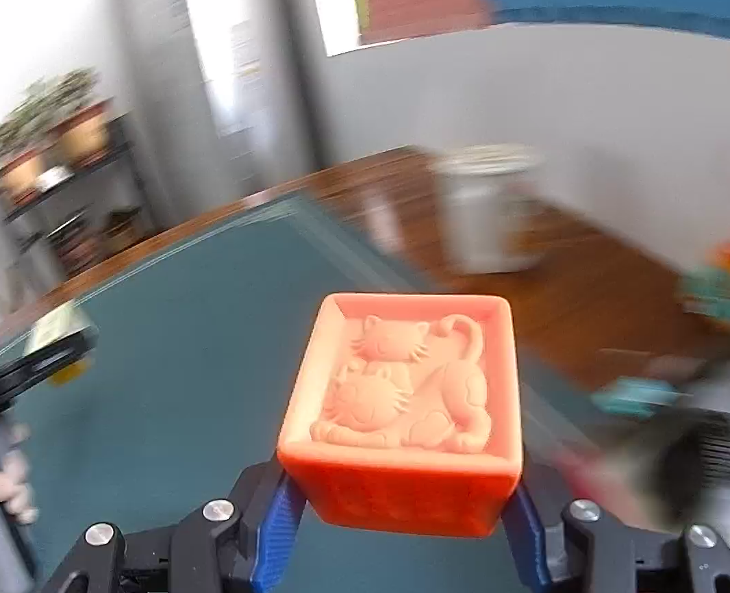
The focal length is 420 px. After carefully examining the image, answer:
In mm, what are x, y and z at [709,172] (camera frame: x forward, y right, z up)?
(250, 279, 109)

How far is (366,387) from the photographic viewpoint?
9.3cm

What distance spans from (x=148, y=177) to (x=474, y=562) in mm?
1762

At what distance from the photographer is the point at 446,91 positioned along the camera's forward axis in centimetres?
62.0

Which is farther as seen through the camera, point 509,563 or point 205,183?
point 205,183

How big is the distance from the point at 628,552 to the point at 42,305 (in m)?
0.87

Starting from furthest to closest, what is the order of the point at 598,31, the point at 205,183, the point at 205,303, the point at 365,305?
the point at 205,183 > the point at 205,303 > the point at 598,31 > the point at 365,305

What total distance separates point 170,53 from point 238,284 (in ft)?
3.80

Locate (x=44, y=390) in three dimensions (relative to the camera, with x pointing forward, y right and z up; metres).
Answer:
(0.383, -0.383, -0.102)

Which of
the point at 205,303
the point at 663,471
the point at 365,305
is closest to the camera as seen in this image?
the point at 365,305

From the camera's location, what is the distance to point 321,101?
4.484 feet

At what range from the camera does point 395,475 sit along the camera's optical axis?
0.261 ft

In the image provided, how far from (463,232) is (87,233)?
1.57 meters

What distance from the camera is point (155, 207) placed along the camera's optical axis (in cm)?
155.0

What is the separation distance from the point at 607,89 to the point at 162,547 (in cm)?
45.4

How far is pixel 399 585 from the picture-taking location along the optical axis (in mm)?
168

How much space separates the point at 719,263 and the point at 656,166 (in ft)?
0.40

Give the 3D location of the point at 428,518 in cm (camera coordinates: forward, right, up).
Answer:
(9.1, 1.5, -5.3)

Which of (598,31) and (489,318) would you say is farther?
(598,31)

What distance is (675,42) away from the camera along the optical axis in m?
0.23

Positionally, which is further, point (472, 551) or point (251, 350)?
point (251, 350)

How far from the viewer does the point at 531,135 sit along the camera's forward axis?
1.543 feet

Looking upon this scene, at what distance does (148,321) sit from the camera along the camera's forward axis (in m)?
0.45
